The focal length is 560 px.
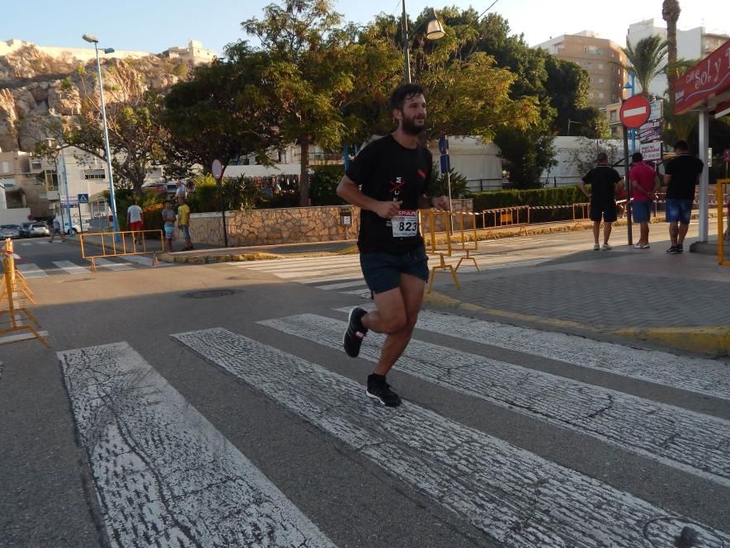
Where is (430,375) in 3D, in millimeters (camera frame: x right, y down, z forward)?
(509, 786, 4369)

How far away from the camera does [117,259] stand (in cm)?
1760

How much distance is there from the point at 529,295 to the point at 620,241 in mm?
9238

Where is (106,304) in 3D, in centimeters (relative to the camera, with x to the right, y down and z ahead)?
(-389, 47, 846)

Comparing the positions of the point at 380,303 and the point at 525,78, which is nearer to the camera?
the point at 380,303

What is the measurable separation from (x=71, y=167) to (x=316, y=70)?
59.0 metres

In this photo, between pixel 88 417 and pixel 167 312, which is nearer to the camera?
pixel 88 417

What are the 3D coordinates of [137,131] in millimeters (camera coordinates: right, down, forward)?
(-13622, -8513, 33525)

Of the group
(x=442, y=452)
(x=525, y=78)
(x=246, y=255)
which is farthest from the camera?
(x=525, y=78)

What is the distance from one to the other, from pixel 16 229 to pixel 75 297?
166ft

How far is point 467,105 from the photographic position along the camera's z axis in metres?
21.9

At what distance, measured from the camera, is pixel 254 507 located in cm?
252

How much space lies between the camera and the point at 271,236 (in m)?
19.9

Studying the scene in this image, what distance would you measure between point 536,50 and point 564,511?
59.8m

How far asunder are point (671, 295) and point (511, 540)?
223 inches

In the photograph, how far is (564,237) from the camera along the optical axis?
18.8 m

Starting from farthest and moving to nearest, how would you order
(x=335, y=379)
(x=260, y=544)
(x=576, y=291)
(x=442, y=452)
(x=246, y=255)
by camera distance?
(x=246, y=255) > (x=576, y=291) > (x=335, y=379) > (x=442, y=452) > (x=260, y=544)

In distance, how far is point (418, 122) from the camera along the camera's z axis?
3601 millimetres

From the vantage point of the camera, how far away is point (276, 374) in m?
4.51

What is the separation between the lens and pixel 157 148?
33.5m

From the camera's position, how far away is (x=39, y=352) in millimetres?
5616

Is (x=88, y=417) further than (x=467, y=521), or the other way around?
(x=88, y=417)

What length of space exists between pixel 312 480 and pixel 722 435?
2.26 metres
